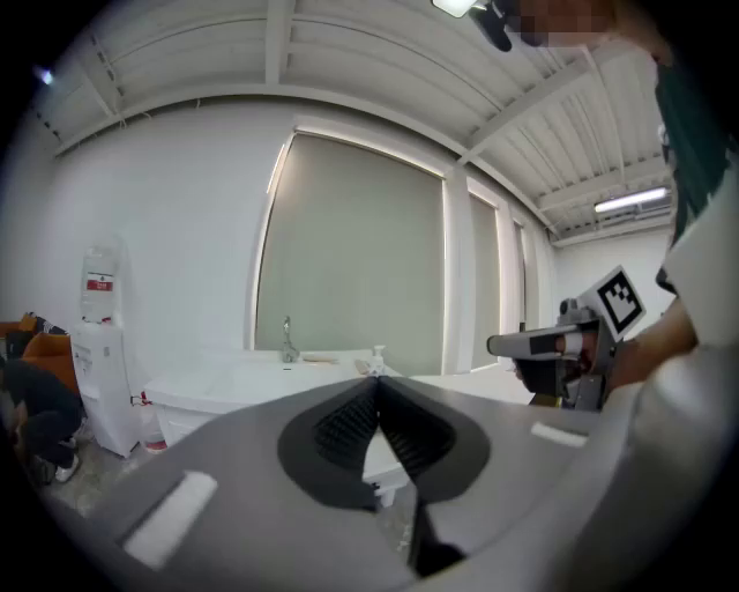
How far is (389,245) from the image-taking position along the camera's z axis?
136.0cm

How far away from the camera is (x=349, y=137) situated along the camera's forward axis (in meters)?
1.227

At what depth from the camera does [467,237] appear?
1.493 metres

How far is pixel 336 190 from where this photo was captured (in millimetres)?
1220

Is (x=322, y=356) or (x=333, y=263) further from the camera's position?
(x=333, y=263)

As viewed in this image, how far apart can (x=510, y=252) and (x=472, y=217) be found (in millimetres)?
687

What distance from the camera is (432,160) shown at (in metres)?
1.451

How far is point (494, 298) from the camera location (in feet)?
6.049

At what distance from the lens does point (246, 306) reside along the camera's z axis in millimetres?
860

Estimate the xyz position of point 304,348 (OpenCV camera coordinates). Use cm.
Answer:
(-44.5, 35.2, 107.9)

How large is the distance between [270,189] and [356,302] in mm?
1005

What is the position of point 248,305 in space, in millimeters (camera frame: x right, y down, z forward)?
(-723, 62, 899)

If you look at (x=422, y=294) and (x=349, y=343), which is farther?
(x=422, y=294)

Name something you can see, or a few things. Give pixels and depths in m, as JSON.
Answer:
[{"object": "vanity", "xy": [219, 391], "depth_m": 0.514}]

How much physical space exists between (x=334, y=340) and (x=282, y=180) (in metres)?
1.234

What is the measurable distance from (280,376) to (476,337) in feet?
5.982

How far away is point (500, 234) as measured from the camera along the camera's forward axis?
6.388ft
